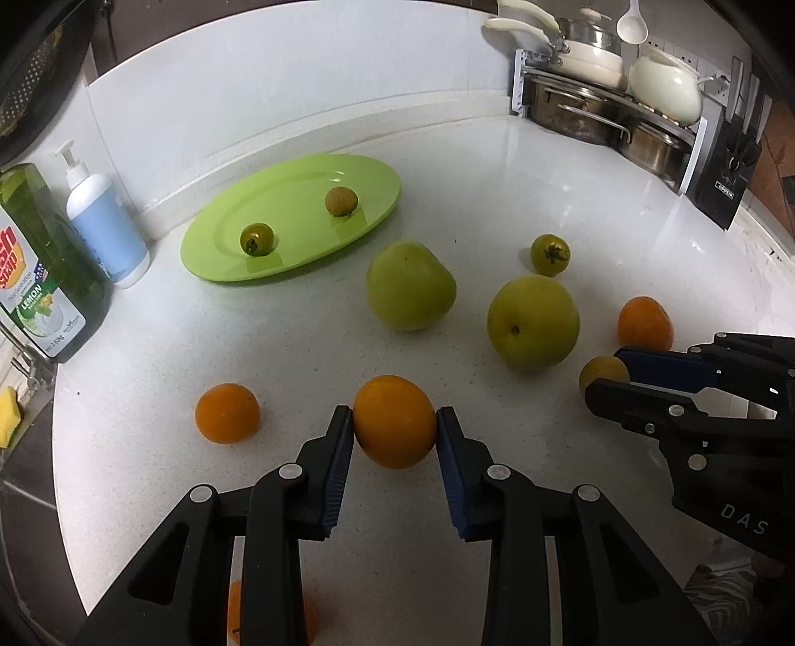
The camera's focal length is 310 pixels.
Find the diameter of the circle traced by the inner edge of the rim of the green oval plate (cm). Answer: approx. 19.8 centimeters
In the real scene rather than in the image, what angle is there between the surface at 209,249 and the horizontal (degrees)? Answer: approx. 17 deg
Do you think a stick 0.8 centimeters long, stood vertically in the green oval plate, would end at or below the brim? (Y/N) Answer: Y
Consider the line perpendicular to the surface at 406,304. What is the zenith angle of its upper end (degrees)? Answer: approx. 63 deg
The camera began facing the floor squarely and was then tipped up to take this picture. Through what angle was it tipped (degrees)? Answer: approx. 39 deg
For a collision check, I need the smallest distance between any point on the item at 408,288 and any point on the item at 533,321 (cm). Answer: approx. 2.0 centimeters
